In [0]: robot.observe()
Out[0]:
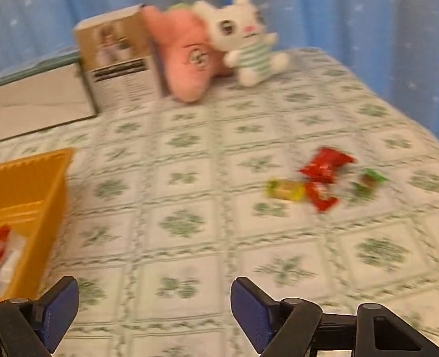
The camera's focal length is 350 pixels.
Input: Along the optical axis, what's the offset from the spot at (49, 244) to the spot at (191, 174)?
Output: It's 91 millimeters farther away.
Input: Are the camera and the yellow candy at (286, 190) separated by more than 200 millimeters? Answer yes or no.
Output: yes
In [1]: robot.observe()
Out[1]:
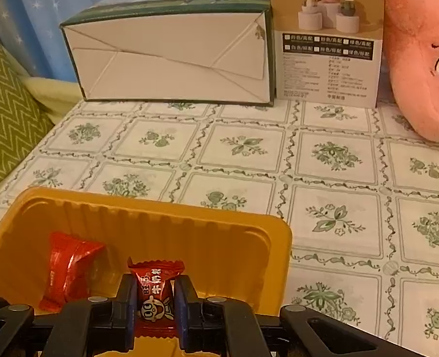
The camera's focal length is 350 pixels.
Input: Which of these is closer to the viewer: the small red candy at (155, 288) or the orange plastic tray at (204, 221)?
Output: That's the small red candy.
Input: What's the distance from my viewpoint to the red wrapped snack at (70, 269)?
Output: Maybe 241 millimeters.
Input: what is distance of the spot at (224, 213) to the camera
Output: Maybe 236 millimeters.
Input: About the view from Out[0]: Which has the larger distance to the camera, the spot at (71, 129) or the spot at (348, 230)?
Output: The spot at (71, 129), by depth.
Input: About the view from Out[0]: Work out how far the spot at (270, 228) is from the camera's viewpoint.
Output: 374 millimeters from the camera.
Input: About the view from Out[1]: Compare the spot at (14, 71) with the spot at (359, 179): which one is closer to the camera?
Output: the spot at (359, 179)
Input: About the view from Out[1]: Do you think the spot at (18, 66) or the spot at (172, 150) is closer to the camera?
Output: The spot at (172, 150) is closest.
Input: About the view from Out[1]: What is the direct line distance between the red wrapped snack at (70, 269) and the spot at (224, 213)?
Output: Roughly 120 millimeters in a straight line.
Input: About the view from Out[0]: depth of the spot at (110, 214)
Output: Roughly 433 millimeters from the viewpoint.
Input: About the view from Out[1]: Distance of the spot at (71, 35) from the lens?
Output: It's about 427 millimeters away.
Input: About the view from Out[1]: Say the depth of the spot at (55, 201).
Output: Around 256 millimeters.
